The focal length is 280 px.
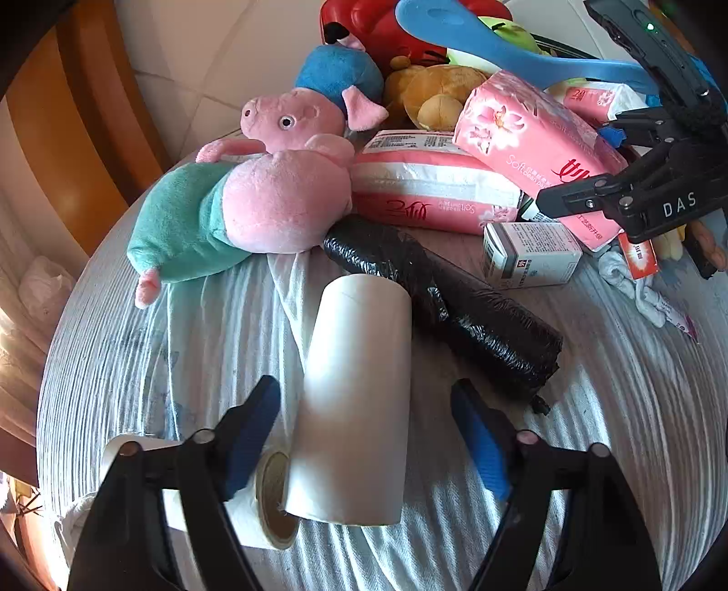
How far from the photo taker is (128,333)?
0.609ft

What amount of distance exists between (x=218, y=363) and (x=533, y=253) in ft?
0.651

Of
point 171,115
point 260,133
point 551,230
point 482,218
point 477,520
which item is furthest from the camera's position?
point 171,115

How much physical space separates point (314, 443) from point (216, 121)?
73.2cm

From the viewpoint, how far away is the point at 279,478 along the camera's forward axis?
0.084m

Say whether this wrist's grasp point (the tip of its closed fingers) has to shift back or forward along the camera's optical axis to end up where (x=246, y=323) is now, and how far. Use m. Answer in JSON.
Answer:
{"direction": "forward", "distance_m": 0.040}

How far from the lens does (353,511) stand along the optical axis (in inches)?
2.68

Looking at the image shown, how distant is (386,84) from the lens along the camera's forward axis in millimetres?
273

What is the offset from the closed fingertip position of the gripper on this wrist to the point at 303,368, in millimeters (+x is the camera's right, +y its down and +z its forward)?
(-31, -2, 14)

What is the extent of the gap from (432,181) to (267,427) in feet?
0.544

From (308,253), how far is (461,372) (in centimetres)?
12.6

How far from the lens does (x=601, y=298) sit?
14.0 centimetres

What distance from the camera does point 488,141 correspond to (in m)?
0.124

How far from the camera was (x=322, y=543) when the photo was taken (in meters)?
0.092

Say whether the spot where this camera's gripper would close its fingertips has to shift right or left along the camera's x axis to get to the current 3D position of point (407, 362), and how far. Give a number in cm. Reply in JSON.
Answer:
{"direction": "right", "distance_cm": 1.8}

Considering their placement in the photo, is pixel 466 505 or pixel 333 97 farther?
pixel 333 97

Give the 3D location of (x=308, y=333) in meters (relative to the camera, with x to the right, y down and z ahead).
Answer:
(-0.030, 0.014, 0.153)

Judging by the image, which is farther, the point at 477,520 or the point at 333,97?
the point at 333,97

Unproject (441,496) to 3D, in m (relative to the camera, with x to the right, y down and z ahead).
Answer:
(0.035, 0.082, 0.099)

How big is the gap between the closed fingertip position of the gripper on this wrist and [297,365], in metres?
0.039

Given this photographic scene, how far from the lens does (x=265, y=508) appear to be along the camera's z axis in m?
0.073

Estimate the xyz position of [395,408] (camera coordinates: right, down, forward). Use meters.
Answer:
(0.012, 0.035, 0.093)

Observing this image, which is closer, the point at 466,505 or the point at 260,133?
the point at 466,505

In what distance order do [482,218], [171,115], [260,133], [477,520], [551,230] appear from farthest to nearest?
[171,115] > [260,133] > [482,218] > [551,230] > [477,520]

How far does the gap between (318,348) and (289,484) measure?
52 mm

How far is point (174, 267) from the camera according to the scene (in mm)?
156

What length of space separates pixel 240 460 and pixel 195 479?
1.9 centimetres
